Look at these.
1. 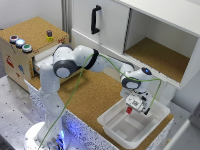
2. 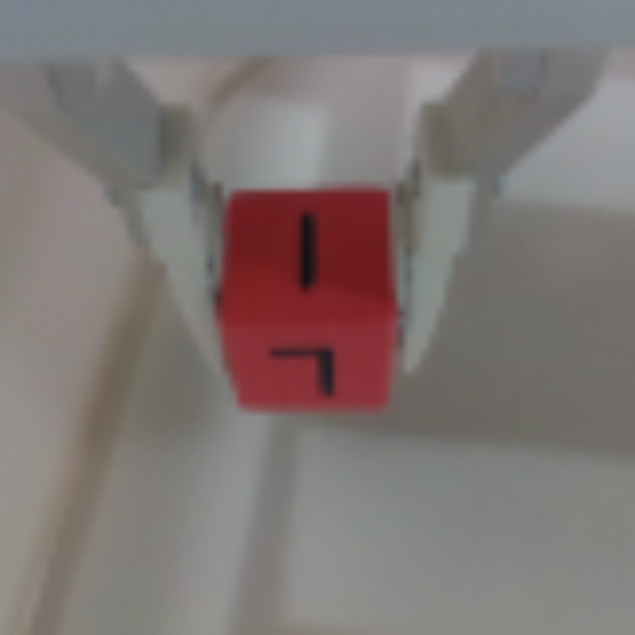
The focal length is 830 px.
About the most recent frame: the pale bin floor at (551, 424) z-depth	219 mm
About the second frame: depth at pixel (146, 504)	218 mm
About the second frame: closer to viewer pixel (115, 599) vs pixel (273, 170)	Pixel (115, 599)
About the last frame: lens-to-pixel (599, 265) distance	238 mm
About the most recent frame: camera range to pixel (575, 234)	244 mm
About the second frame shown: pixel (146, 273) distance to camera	249 mm
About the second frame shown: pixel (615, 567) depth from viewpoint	202 mm
